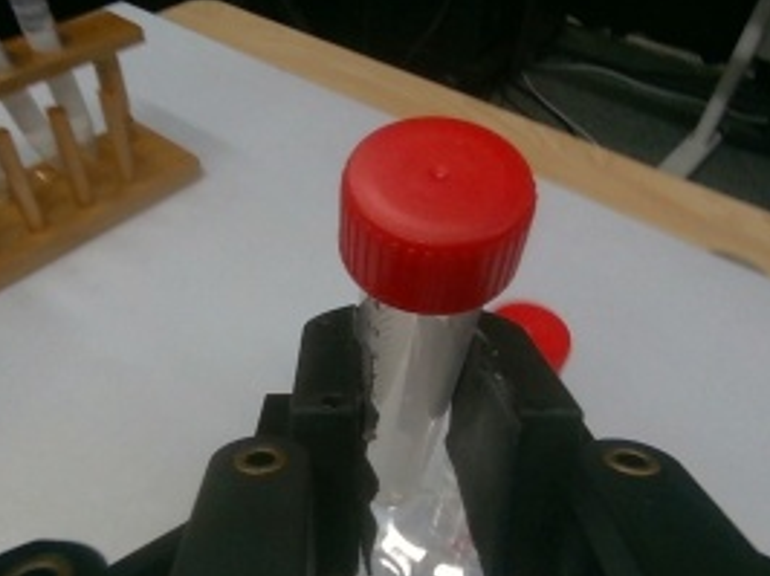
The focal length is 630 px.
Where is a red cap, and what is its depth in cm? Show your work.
Location: (438, 180)
Edges: (432, 314), (442, 120)
Span in the image = √((442 − 432)² + (314 − 120)²) = 194 px
Actual span ≈ 1.8 cm
Distance from the camera = focal length × actual span ÷ span in the image = 630 × 1.8 ÷ 194 = 5.8 cm
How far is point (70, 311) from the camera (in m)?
0.317
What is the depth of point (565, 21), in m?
1.995
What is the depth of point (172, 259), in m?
0.344
